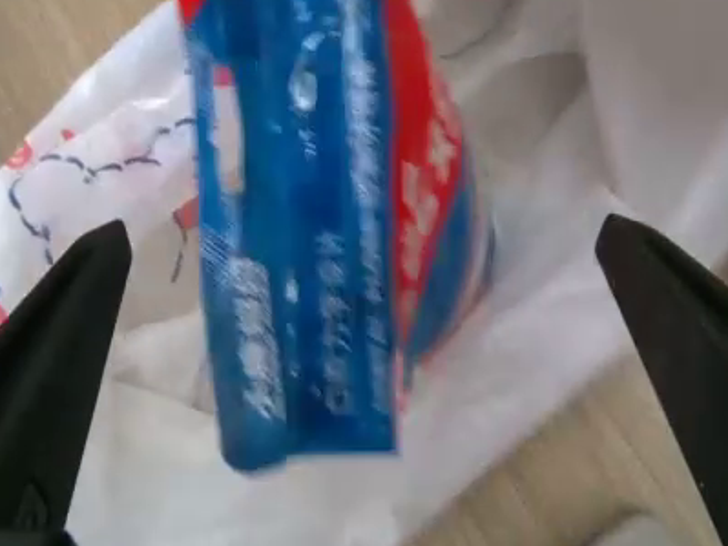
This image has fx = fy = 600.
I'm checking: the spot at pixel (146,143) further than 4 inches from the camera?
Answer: Yes.
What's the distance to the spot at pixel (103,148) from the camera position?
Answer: Depth: 6.9 inches.
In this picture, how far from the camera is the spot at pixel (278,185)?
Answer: Its depth is about 4.6 inches.
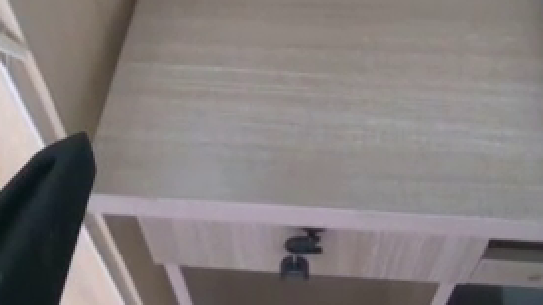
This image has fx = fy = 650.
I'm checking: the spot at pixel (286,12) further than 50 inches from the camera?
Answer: No.
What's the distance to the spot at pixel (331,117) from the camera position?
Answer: Depth: 19.8 inches.
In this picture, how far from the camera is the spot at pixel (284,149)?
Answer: Its depth is about 19.1 inches.
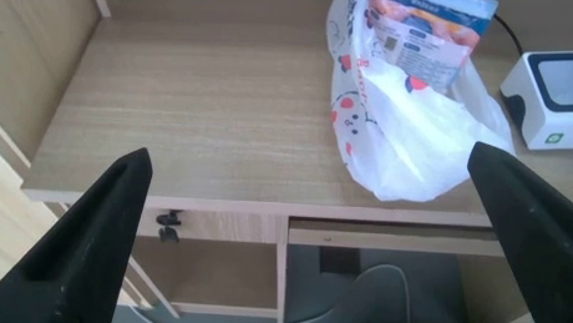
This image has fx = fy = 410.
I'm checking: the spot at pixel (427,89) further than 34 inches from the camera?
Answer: No.
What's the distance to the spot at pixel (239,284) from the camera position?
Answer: Depth: 38.1 inches.
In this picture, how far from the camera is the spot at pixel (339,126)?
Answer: Its depth is about 18.5 inches.
